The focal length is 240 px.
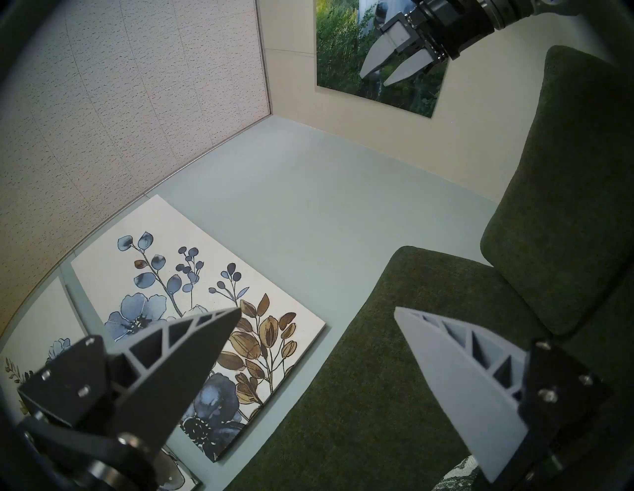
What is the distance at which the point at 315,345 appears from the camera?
2.948ft

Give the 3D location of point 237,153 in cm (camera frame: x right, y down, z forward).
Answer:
(-55.5, -65.7, 163.9)

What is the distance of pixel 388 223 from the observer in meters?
1.26

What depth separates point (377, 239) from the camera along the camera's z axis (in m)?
1.20

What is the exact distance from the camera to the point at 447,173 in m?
1.43

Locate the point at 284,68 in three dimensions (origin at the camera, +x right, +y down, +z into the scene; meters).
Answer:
(-0.229, -1.294, 1.610)

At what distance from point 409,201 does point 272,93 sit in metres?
1.41

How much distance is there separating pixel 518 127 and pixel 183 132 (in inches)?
76.56

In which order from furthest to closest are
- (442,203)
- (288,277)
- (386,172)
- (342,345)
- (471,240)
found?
(386,172) → (442,203) → (471,240) → (288,277) → (342,345)

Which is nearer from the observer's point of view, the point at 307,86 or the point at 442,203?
the point at 442,203

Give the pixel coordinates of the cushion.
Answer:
(460, 477)

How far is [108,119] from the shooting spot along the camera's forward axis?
104.9cm

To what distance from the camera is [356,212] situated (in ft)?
4.29

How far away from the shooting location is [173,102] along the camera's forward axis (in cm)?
131.2

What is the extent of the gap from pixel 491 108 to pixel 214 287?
1581 mm

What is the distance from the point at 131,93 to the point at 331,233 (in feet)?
4.38

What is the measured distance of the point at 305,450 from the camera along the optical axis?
0.41 meters

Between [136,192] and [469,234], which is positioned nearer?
[469,234]
